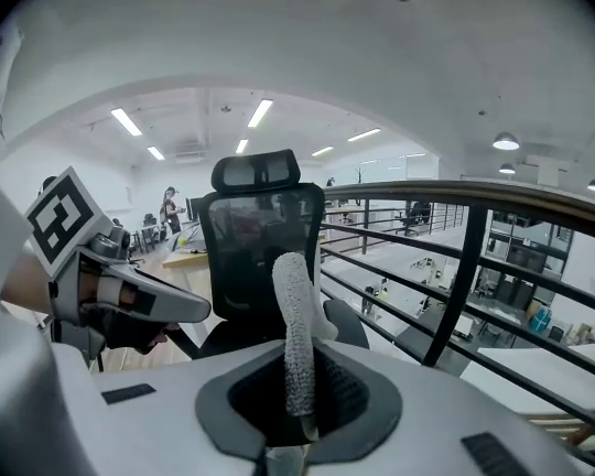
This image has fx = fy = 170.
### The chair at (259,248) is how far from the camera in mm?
The chair at (259,248) appears at a camera distance of 647mm.

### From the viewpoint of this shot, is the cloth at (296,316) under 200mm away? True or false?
True

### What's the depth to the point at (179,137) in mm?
Along the camera's viewing axis, the point at (179,137) is 3760mm out.

